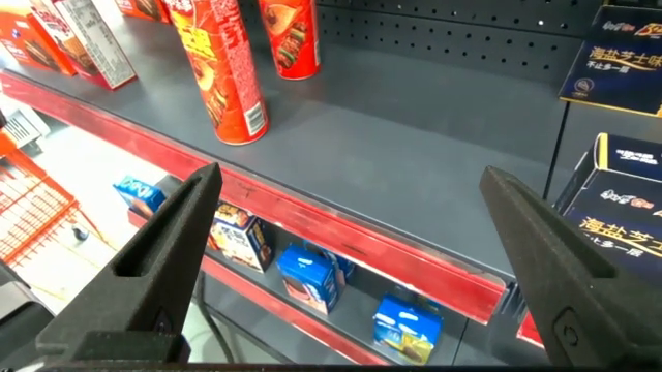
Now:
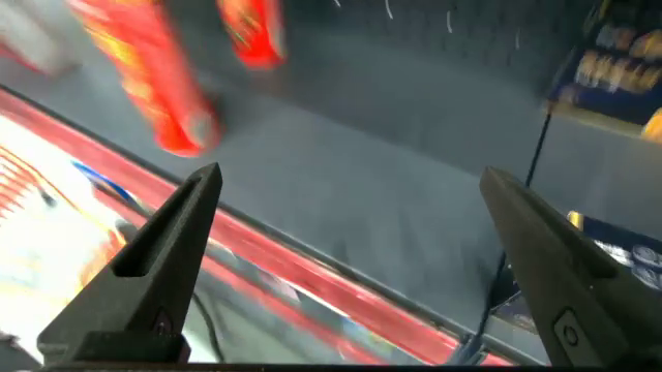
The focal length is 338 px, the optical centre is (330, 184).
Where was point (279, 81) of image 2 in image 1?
[320, 88]
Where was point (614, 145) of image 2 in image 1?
[632, 127]
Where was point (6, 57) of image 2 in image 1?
[84, 79]
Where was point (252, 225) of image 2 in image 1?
[303, 196]
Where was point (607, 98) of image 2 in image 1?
[619, 84]
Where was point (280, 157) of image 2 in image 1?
[325, 144]
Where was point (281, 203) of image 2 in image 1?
[328, 178]
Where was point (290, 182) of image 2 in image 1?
[334, 162]
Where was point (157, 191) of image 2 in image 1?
hidden
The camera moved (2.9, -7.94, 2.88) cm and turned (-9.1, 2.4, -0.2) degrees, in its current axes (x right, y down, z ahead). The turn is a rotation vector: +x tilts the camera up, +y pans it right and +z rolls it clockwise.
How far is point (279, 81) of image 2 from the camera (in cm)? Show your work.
Match in image 1: (320, 88)
Lens distortion: small
Without the rotation = (320, 88) rotated by (9.1, -2.4, 0.2) degrees = (305, 26)
Parallax in y = 26 - 81 = -55 px
Pixels from centre = 26 - 184 = -158 px
Depth = (focal length * move down - pixels from centre * move ahead) / parallax = (338 * (-7.94) - (-158) * 2.88) / (-55) = (-2683.72 - (-455.04)) / (-55) = -2228.68 / (-55) = 40.5 cm
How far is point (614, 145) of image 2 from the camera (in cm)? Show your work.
Match in image 1: (632, 127)
Lens distortion: small
Without the rotation = (632, 127) rotated by (9.1, -2.4, 0.2) degrees = (619, 74)
Parallax in y = 74 - 145 = -71 px
Pixels from centre = 74 - 184 = -110 px
Depth = (focal length * move down - pixels from centre * move ahead) / parallax = (338 * (-7.94) - (-110) * 2.88) / (-71) = (-2683.72 - (-316.8)) / (-71) = -2366.92 / (-71) = 33.3 cm
